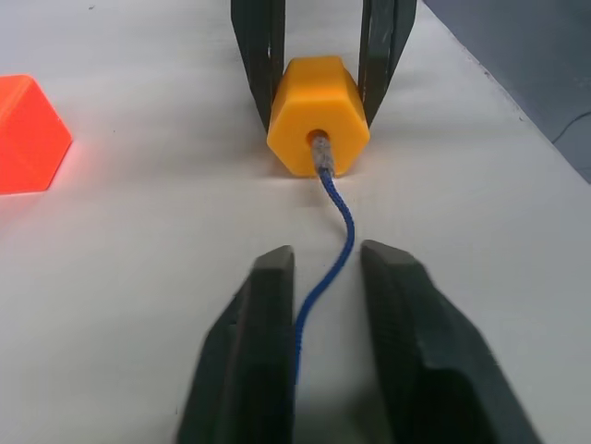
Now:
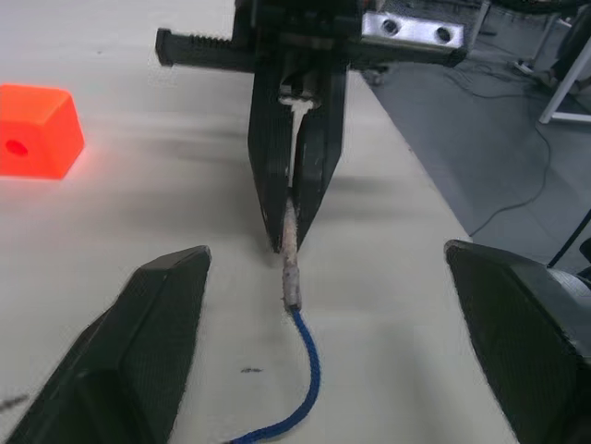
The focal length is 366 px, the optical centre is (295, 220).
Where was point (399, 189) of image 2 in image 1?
[478, 132]
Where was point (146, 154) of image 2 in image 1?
[144, 138]
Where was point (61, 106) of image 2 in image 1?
[20, 98]
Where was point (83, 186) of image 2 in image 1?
[73, 193]
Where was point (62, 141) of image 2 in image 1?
[35, 141]
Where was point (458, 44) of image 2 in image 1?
out of view
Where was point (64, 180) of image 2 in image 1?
[51, 188]
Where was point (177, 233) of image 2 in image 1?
[187, 243]
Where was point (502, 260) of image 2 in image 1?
on the gripper
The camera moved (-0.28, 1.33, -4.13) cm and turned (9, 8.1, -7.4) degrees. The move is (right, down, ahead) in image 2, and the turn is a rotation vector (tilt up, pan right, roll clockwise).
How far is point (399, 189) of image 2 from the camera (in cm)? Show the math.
Same point in image 1: (478, 132)
Lens distortion: small
Without the rotation = (478, 132) rotated by (-9, -8.1, 7.4) degrees = (420, 213)
Shift in y = 213 − 189 = 24 px
Pixels from centre = 213 − 220 = -7 px
Depth = (focal length × move down − pixels from centre × move ahead) / shift = (366 × 1.33 − (-7) × (-4.13)) / 24 = (486.78 − 28.91) / 24 = 457.87 / 24 = 19.1 cm
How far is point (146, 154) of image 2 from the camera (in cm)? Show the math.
Same point in image 1: (144, 138)
Lens distortion: small
Without the rotation = (144, 138) rotated by (-9, -8.1, 7.4) degrees = (94, 170)
Shift in x = 94 − 146 = -52 px
Pixels from centre = 94 − 295 = -201 px
Depth = (focal length × move right − pixels from centre × move ahead) / shift = (366 × (-0.28) − (-201) × (-4.13)) / (-52) = (-102.48 − 830.13) / (-52) = -932.61 / (-52) = 17.9 cm
